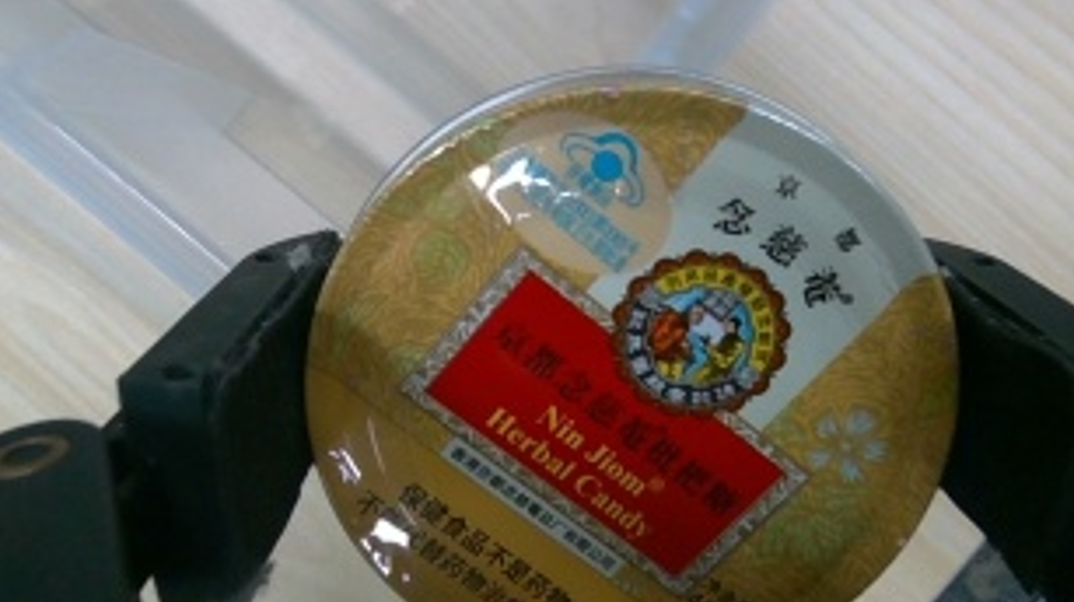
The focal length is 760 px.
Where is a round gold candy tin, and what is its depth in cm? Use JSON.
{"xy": [634, 351], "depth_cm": 7.0}
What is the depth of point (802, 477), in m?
0.072
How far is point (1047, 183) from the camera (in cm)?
24.6
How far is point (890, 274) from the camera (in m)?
0.068
